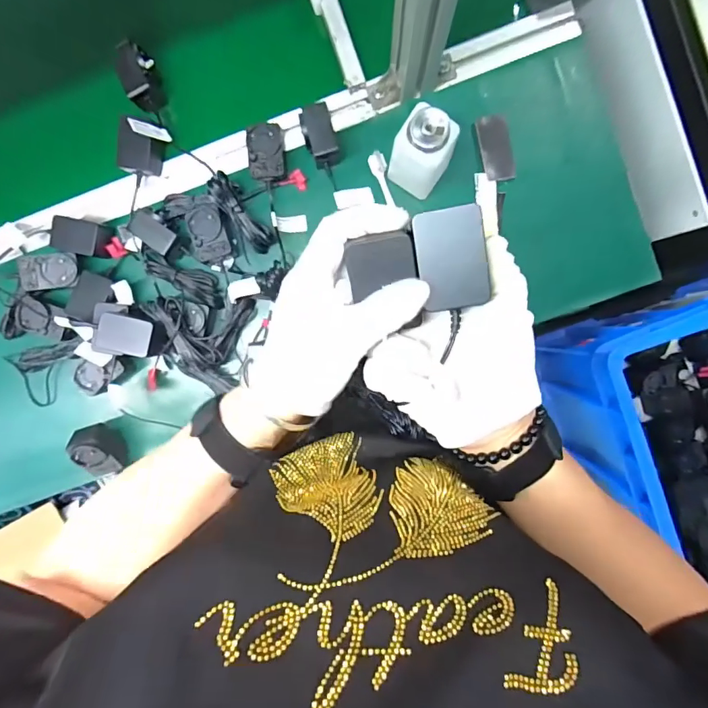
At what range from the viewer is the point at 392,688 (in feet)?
0.524

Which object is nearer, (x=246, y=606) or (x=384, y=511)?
(x=246, y=606)

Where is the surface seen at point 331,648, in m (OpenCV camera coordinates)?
(-0.009, 0.114, 0.171)

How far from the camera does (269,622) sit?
0.579 feet

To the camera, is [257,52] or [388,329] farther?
[257,52]

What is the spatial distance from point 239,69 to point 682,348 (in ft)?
2.362

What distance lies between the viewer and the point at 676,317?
522 millimetres

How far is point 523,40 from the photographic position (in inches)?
19.64

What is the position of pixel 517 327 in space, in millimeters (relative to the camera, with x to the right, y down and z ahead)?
(100, -16, 268)

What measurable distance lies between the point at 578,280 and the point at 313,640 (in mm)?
499

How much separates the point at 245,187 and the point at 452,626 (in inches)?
19.65

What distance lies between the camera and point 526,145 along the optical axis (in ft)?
1.674

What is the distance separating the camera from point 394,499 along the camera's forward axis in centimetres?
24.8

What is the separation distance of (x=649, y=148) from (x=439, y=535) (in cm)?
56.9

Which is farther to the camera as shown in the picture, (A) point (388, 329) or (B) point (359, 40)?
(B) point (359, 40)

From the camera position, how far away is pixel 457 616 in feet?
0.592

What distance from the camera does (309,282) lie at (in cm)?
26.8

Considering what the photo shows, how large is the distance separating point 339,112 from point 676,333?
46.3cm

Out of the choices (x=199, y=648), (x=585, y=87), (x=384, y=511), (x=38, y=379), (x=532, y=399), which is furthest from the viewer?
(x=38, y=379)

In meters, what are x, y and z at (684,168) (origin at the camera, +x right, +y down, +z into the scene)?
(0.383, -0.214, 0.509)

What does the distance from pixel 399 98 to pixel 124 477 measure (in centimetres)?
47.6

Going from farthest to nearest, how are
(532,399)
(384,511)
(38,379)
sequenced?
1. (38,379)
2. (532,399)
3. (384,511)

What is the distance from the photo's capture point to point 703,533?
650 mm
